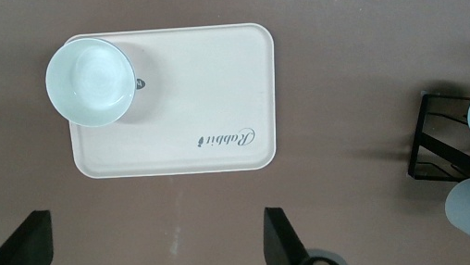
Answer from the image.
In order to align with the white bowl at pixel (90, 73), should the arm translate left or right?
Left
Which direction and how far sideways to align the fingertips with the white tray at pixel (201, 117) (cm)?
3.8 centimetres to the right
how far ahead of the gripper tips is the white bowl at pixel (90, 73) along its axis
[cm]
About 36.0 centimetres
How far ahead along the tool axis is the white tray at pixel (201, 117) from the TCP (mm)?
About 376 millimetres
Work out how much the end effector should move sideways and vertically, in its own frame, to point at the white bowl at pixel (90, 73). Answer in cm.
12.4 centimetres to the left and 4.0 centimetres up
